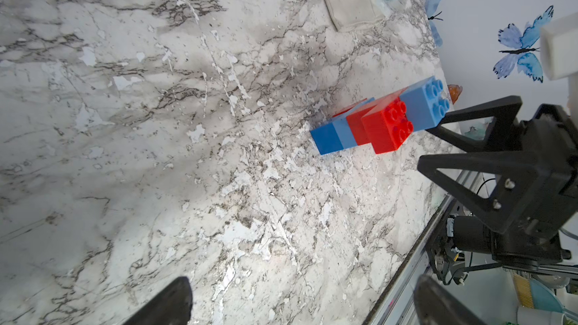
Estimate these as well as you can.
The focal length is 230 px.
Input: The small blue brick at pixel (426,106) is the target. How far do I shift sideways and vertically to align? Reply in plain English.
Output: The planar move that aligns the end effector with the small blue brick at pixel (426,106) is 93 mm to the right and 44 mm up.
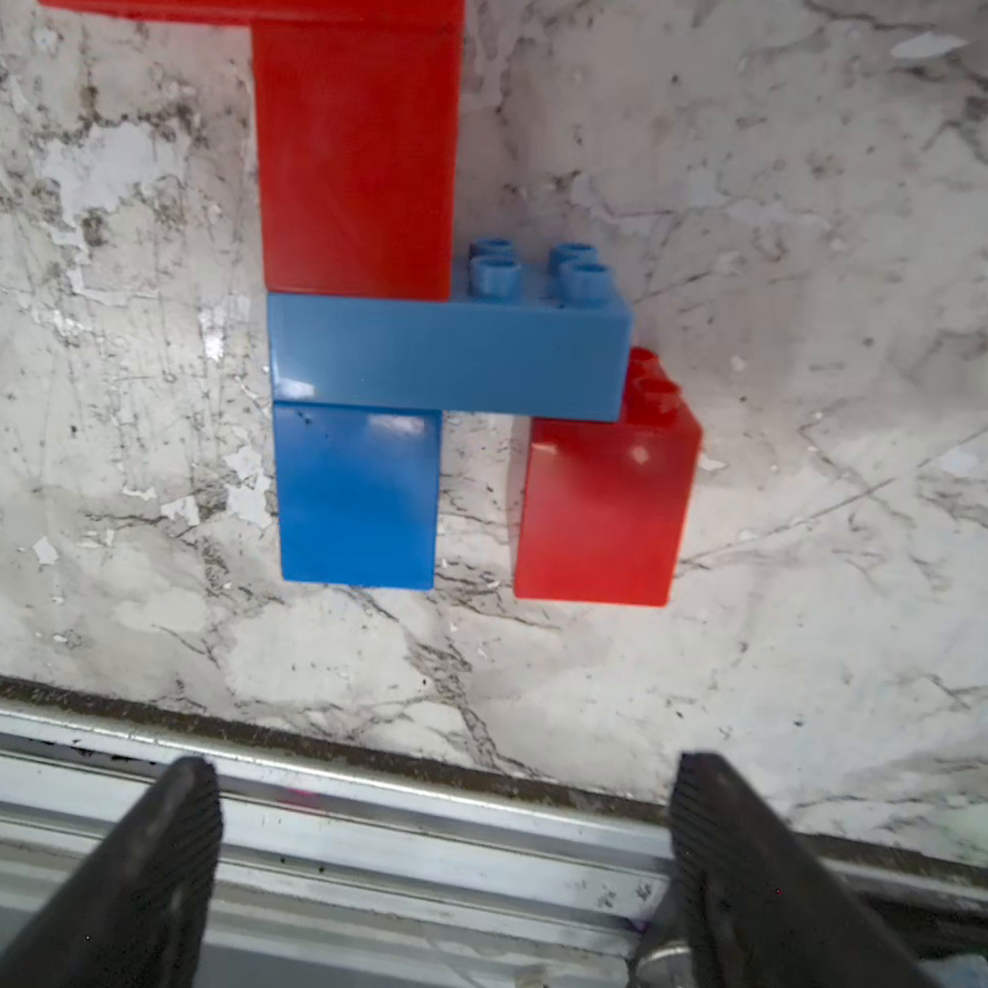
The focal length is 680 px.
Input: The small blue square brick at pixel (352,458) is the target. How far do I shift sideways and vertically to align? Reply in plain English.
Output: The planar move that aligns the end effector with the small blue square brick at pixel (352,458) is 14 mm to the left and 28 mm up.
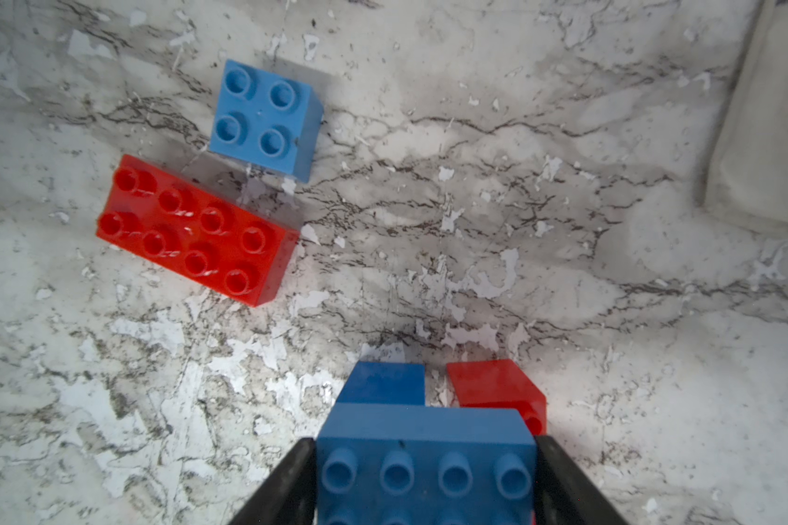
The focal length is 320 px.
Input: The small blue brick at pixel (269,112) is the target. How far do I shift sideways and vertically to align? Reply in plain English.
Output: The planar move that aligns the end effector with the small blue brick at pixel (269,112) is 56 mm to the left and 87 mm up.
